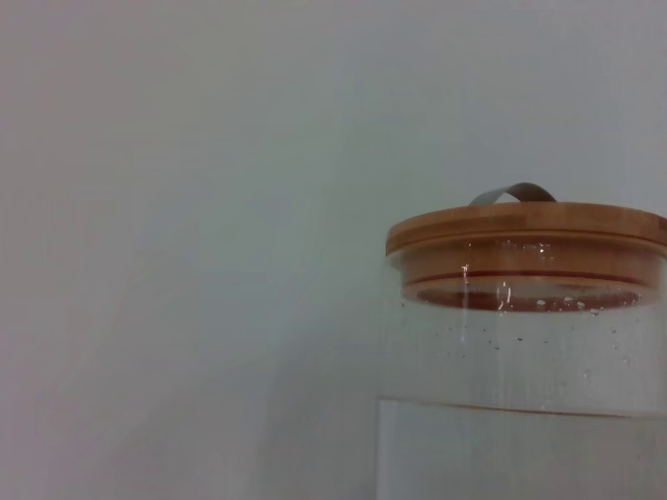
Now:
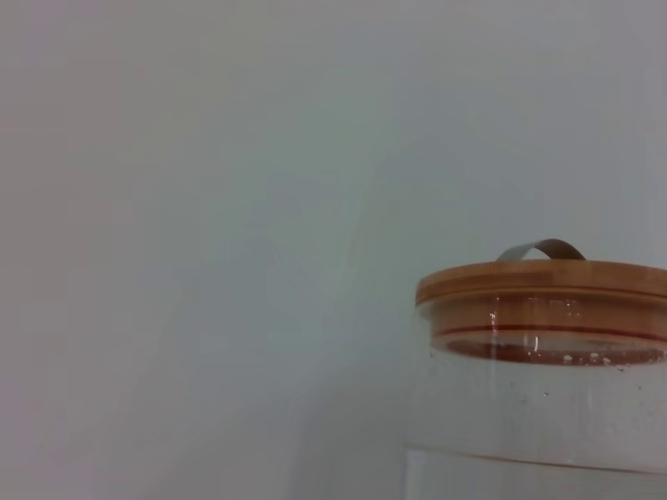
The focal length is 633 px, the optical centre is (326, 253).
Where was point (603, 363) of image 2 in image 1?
[577, 307]
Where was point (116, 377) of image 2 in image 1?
[77, 338]
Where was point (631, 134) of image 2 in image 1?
[605, 74]
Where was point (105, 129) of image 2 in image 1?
[53, 76]
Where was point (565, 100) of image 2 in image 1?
[538, 39]
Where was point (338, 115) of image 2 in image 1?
[303, 57]
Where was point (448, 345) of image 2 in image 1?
[419, 294]
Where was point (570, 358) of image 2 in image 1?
[543, 303]
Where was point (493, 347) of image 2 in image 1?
[465, 295]
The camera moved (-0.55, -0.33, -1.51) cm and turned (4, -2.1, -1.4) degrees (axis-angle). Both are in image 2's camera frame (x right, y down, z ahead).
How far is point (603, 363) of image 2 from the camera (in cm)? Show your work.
Same point in image 1: (577, 307)
Lens distortion: small
With the camera's turn undone = (577, 307) rotated by (-4, 2.1, 1.4) degrees = (605, 360)
Parallax in y = 360 - 363 = -3 px, too small to triangulate
Depth by eye ~ 29.7 cm
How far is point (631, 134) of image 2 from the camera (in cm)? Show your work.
Same point in image 1: (605, 74)
Lens distortion: small
With the camera's turn undone = (605, 74) rotated by (-4, 2.1, 1.4) degrees = (632, 125)
Parallax in y = 125 - 134 = -9 px, too small to triangulate
Depth by eye ~ 51.8 cm
